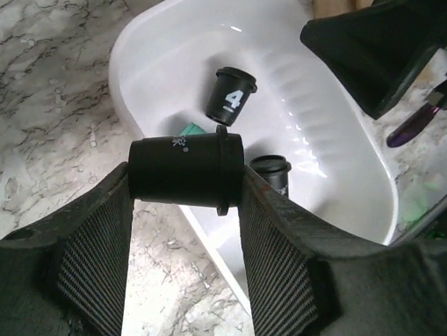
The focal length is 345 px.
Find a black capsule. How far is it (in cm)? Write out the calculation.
Position in the image: (185, 168)
Edges: (129, 159), (243, 173)
Apparent size = √((243 - 129)² + (173 - 159)²) = 115 px
Real size ≈ 4.4 cm
Distance = focal length × real size / apparent size = 345 × 4.4 / 115 = 13.2 cm
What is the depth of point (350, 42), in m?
0.21
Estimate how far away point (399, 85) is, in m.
0.18
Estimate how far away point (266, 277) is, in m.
0.09
